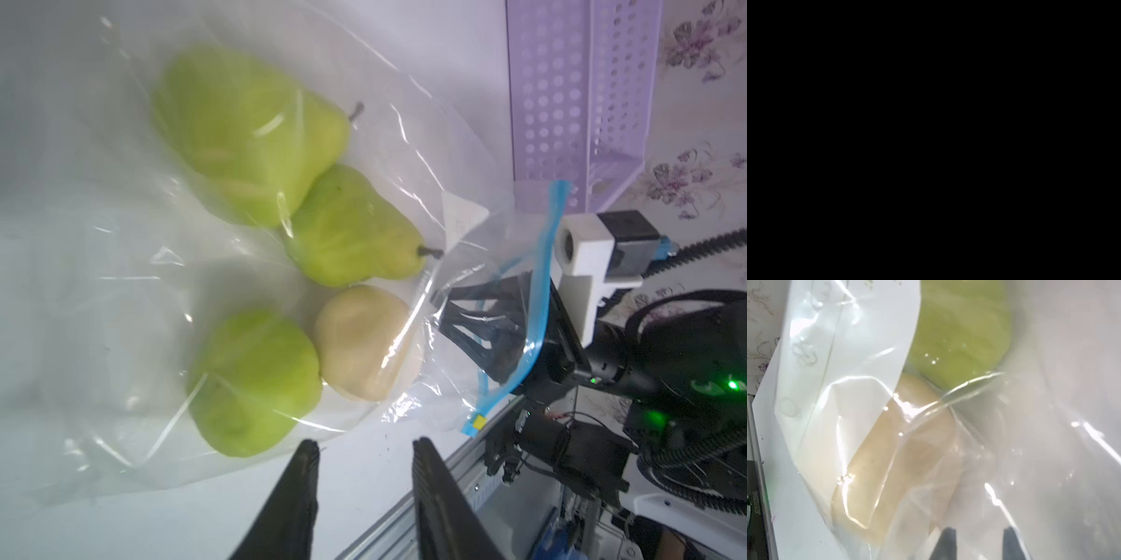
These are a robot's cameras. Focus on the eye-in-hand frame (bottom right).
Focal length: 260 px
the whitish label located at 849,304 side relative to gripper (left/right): left
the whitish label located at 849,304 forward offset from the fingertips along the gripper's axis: 6cm
